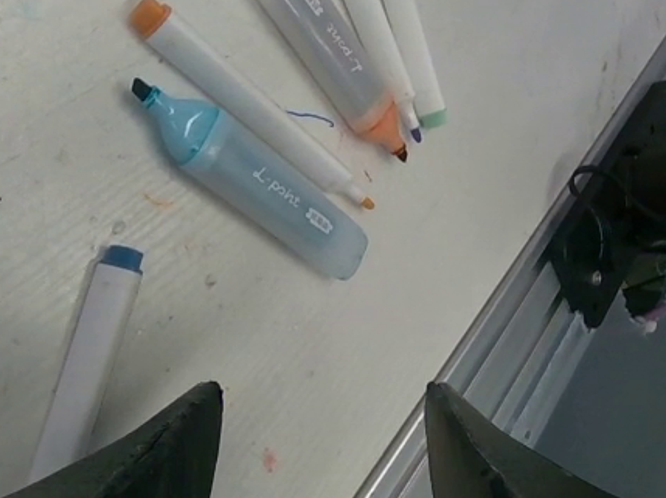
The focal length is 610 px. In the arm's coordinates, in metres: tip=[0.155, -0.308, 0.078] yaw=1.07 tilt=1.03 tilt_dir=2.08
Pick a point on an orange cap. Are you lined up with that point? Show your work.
Orange cap: pixel (151, 13)
Going straight down, the gripper lands at: (189, 356)
Offset right in the image ≈ -0.017 m
Offset up in the image ≈ 0.105 m
Image right, in the arm's axes = (cos(yaw), sin(yaw)) = (cos(1.07), sin(1.07)) = (0.480, 0.877)
Image up, in the arm's axes = (-sin(yaw), cos(yaw)) = (-0.877, 0.480)
Move = offset right × image right + offset up × image up = -0.017 × (0.480, 0.877) + 0.105 × (-0.877, 0.480) = (-0.100, 0.035) m
Target = tip + move = (0.155, -0.308) + (-0.100, 0.035) = (0.055, -0.273) m
Distance to move = √((-0.100)² + 0.035²) = 0.106 m
Lined up (within 0.02 m)? 0.106 ≥ 0.02, so no
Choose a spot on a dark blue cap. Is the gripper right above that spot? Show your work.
Dark blue cap: pixel (120, 256)
Going straight down, the gripper lands at: (189, 356)
Offset right in the image ≈ -0.024 m
Offset up in the image ≈ 0.032 m
Image right, in the arm's axes = (cos(yaw), sin(yaw)) = (cos(1.07), sin(1.07)) = (0.480, 0.877)
Image up, in the arm's axes = (-sin(yaw), cos(yaw)) = (-0.877, 0.480)
Move = offset right × image right + offset up × image up = -0.024 × (0.480, 0.877) + 0.032 × (-0.877, 0.480) = (-0.040, -0.006) m
Target = tip + move = (0.155, -0.308) + (-0.040, -0.006) = (0.115, -0.314) m
Distance to move = √((-0.040)² + (-0.006)²) = 0.040 m
Lined up (within 0.02 m)? 0.040 ≥ 0.02, so no
